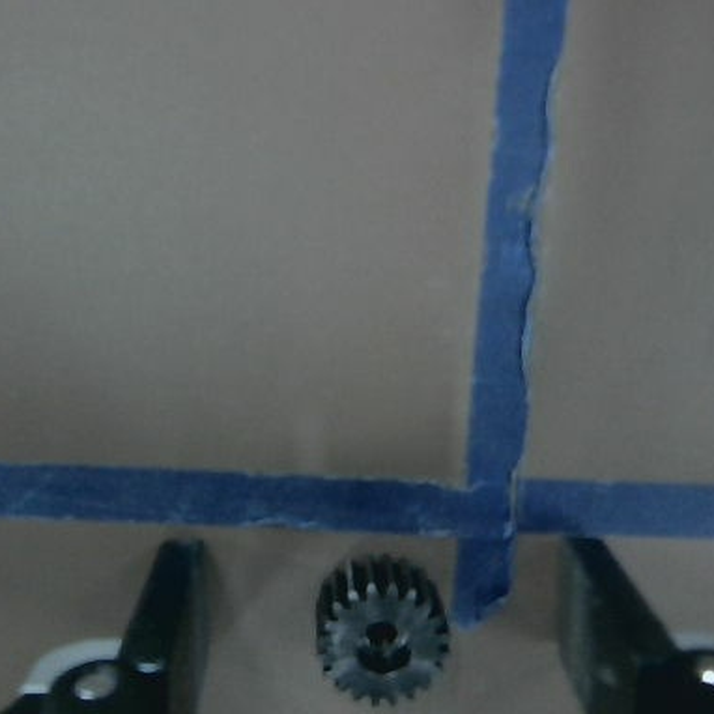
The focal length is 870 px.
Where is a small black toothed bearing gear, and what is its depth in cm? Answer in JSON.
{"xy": [380, 615], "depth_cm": 14.5}
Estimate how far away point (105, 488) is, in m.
0.146
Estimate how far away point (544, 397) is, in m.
0.145
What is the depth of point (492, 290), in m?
0.142
